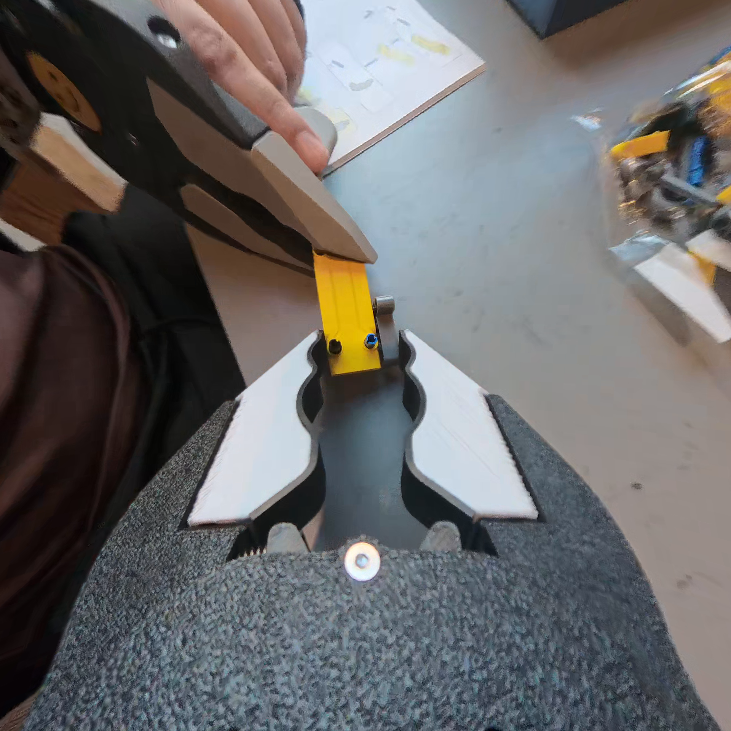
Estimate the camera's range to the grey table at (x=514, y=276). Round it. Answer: 16 cm.
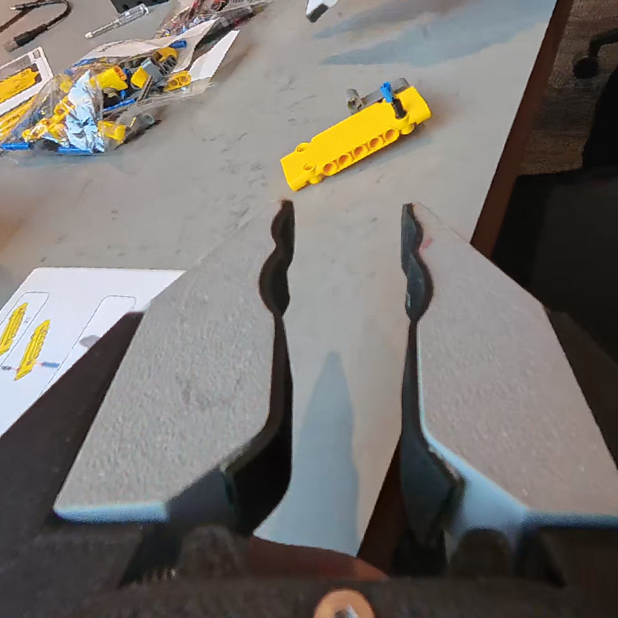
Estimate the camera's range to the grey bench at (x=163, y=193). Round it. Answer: 28 cm.
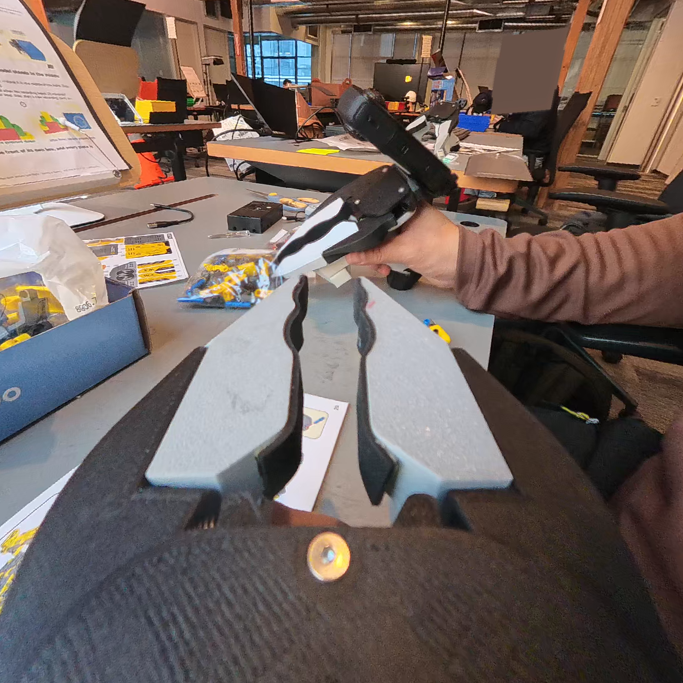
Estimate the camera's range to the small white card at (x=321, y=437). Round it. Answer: 22 cm.
